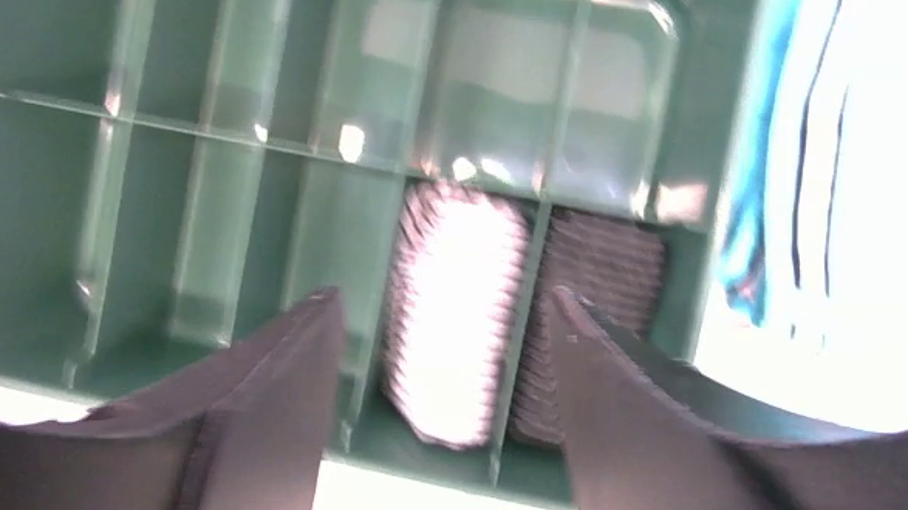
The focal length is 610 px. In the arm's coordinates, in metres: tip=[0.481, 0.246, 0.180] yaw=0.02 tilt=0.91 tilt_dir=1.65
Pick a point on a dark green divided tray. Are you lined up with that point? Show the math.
Dark green divided tray: at (234, 42)
Going straight down, the gripper lands at: (464, 278)
Gap right in the picture ≈ -0.121 m
Gap up in the picture ≈ 0.119 m
Picture right, in the arm's axes = (cos(yaw), sin(yaw)) = (cos(0.02), sin(0.02)) = (1.000, 0.020)
Picture up, in the arm's axes = (-sin(yaw), cos(yaw)) = (-0.020, 1.000)
Move = gap right * picture right + gap up * picture up = -0.121 * (1.000, 0.020) + 0.119 * (-0.020, 1.000) = (-0.123, 0.117) m
Goal = tip + move = (0.481, 0.246) + (-0.123, 0.117) = (0.358, 0.363) m
Distance to move = sqrt((-0.123)^2 + 0.117^2) = 0.170 m
Lined up (within 0.02 m)? 0.170 >= 0.02, so no
